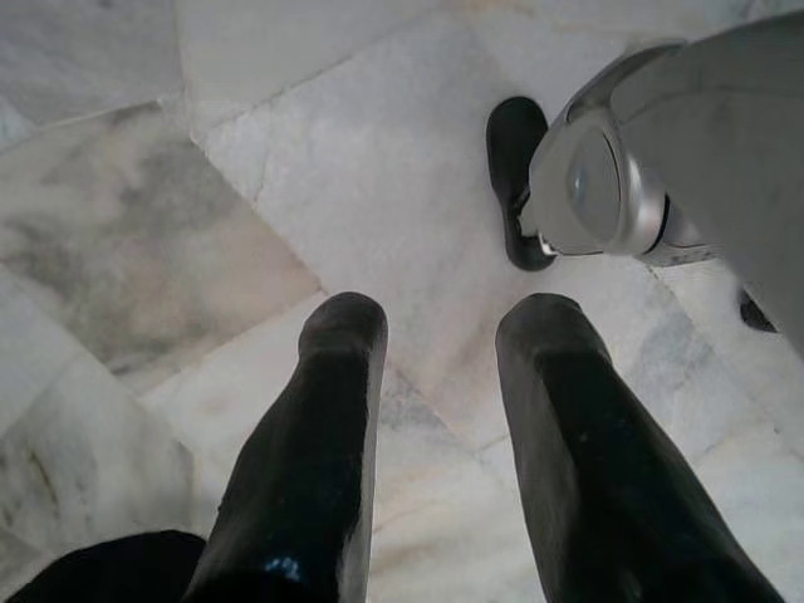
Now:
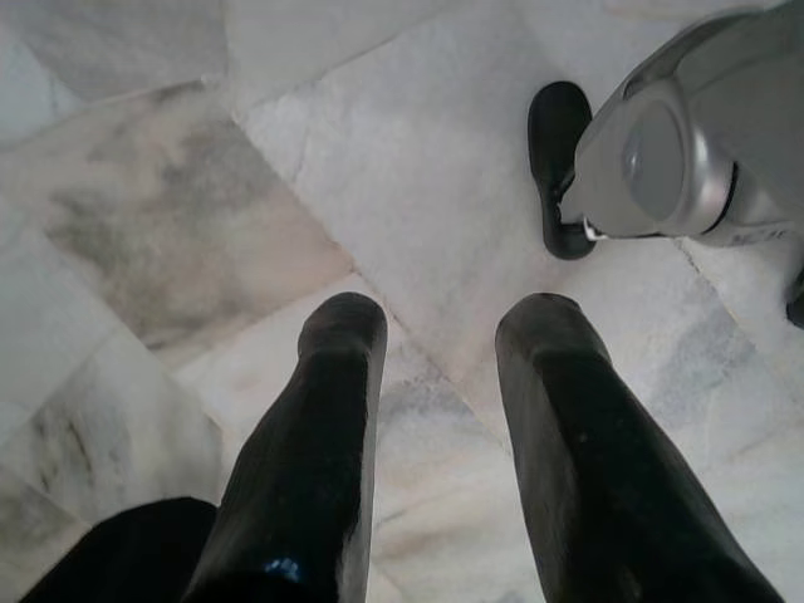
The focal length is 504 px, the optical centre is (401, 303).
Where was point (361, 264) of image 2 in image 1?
[327, 282]
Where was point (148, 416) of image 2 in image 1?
[115, 442]
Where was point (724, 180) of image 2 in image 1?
[658, 205]
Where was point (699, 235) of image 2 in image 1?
[640, 255]
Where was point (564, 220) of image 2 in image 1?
[524, 233]
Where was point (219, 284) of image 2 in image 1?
[183, 306]
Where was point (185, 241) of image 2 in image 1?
[147, 264]
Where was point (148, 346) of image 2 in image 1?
[113, 371]
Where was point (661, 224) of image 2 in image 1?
[605, 244]
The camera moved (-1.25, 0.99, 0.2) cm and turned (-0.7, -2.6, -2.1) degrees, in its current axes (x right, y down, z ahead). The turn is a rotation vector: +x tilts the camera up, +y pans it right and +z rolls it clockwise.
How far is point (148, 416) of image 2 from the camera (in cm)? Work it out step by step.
In image 1: (115, 442)
Lens distortion: small
Without the rotation = (115, 442) rotated by (0.7, 2.6, 2.1) degrees = (141, 422)
Disparity in x = 141 − 148 = -7 px, too small to triangulate
Depth by eye ≈ 68.7 cm
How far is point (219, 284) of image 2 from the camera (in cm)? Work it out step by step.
In image 1: (183, 306)
Lens distortion: small
Without the rotation = (183, 306) rotated by (0.7, 2.6, 2.1) degrees = (210, 292)
Disparity in x = 210 − 219 = -9 px, too small to triangulate
Depth by eye ≈ 61.5 cm
